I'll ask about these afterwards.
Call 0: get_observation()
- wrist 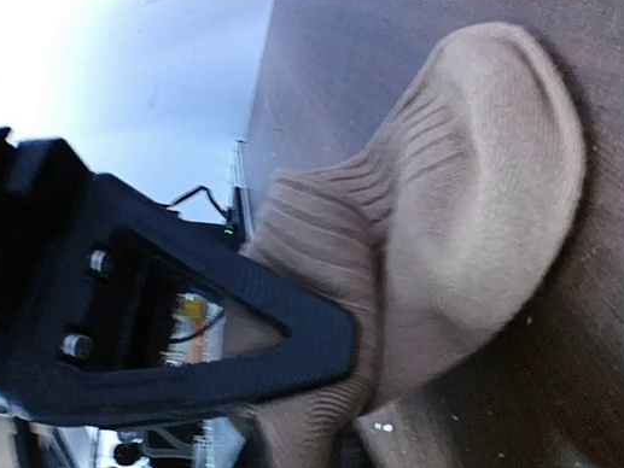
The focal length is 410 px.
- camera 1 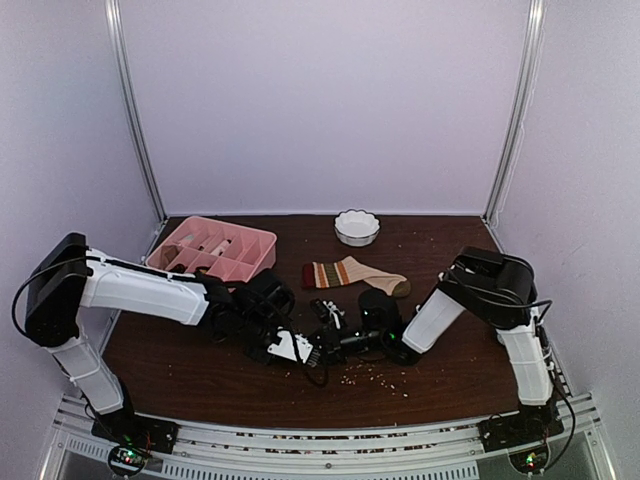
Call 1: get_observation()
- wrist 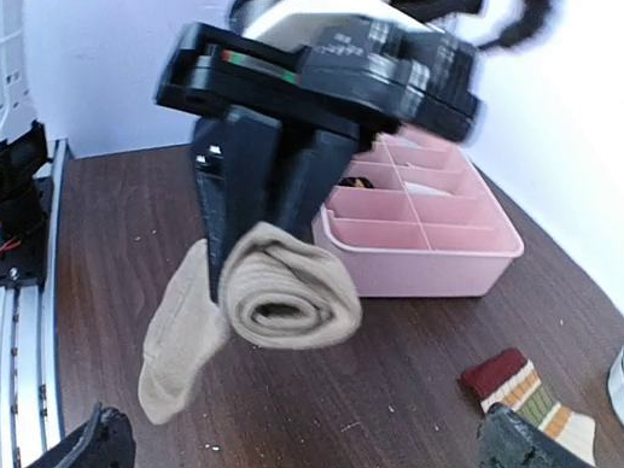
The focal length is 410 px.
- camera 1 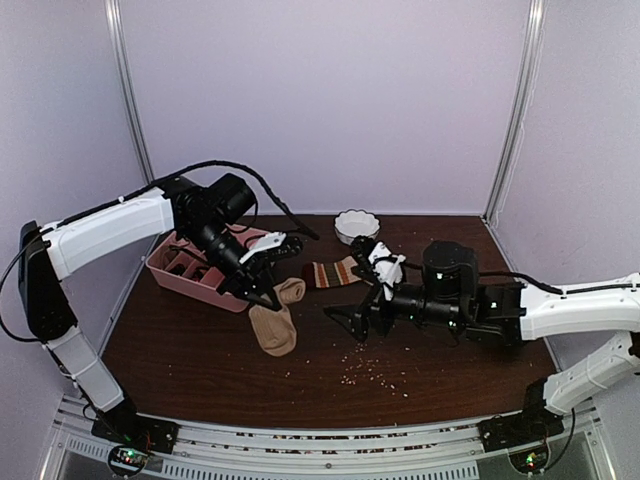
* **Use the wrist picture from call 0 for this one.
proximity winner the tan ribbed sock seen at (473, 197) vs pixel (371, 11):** The tan ribbed sock seen at (473, 197).
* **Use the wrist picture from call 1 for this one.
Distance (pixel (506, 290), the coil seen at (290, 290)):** 18 in.
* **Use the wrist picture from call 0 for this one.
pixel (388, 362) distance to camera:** 4 in.
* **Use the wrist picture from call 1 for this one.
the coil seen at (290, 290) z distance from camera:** 5 in.
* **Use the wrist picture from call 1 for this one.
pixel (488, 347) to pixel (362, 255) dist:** 7 in.
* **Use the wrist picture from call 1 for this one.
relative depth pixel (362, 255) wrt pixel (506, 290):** -4 in.
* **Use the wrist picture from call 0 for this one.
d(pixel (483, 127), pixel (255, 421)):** 3 in.
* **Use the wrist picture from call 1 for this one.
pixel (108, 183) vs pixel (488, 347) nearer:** Pixel (488, 347).
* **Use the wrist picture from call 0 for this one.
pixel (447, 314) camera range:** 3 in.
